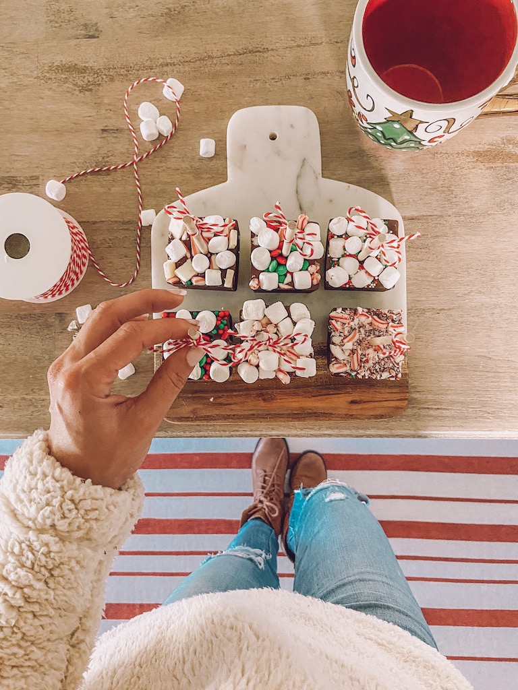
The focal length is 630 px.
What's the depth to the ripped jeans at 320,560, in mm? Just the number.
966

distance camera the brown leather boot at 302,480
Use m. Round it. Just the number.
1.31

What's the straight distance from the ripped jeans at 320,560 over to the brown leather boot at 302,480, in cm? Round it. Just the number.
35

